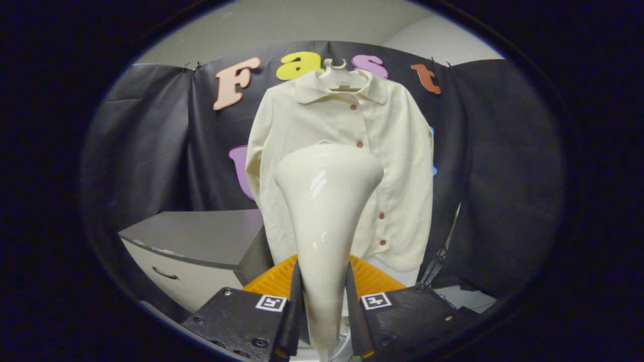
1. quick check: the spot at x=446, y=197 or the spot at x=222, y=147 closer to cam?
The spot at x=222, y=147
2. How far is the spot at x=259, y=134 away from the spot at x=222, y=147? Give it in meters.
0.423 m
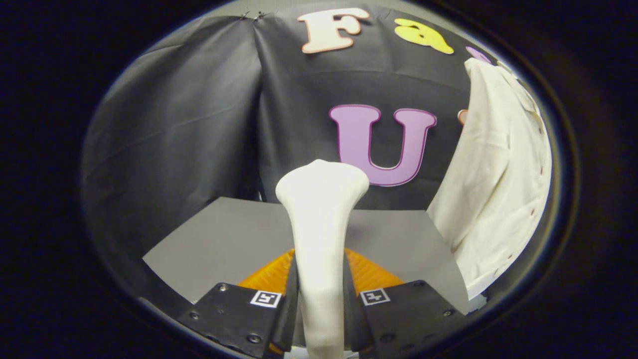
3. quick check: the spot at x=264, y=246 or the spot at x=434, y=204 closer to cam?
The spot at x=264, y=246
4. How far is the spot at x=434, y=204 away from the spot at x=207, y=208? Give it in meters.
0.508 m
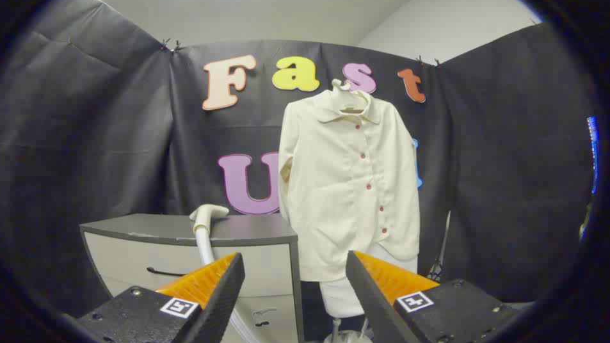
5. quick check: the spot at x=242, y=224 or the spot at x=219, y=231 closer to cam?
The spot at x=219, y=231
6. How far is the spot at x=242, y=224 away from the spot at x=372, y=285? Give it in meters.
0.428 m
